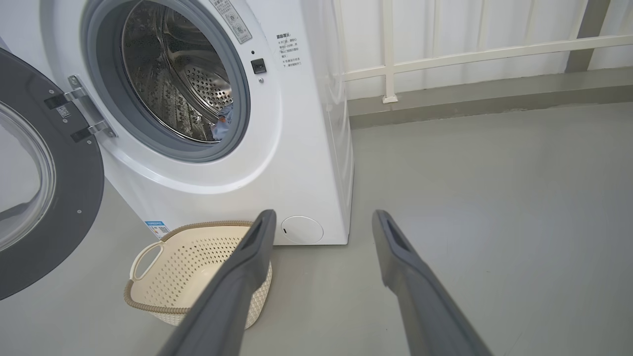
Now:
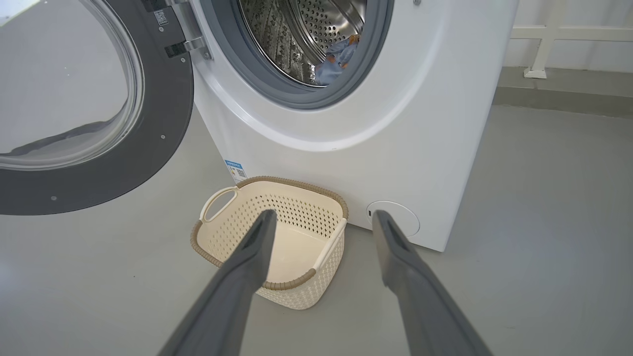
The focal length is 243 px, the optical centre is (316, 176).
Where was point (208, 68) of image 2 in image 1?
[114, 144]
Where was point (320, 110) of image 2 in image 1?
[220, 159]
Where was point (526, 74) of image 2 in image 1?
[384, 101]
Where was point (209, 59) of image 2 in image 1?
[114, 136]
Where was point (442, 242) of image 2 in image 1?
[343, 237]
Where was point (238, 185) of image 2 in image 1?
[163, 239]
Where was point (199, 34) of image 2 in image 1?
[100, 119]
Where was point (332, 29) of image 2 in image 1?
[222, 94]
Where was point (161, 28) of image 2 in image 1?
[65, 120]
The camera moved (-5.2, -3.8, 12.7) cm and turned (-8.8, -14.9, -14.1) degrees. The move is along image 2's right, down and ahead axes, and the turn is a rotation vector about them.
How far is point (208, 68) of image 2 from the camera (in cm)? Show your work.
In image 1: (114, 144)
Lens distortion: small
Without the rotation = (114, 144) rotated by (8.8, 14.9, 14.1) degrees = (213, 77)
Shift in y = 77 − 68 = 9 px, too small to triangulate
Depth ≈ 47.7 cm
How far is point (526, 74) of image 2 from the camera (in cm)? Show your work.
In image 1: (384, 101)
Lens distortion: too large to triangulate
Depth ≈ 83.4 cm
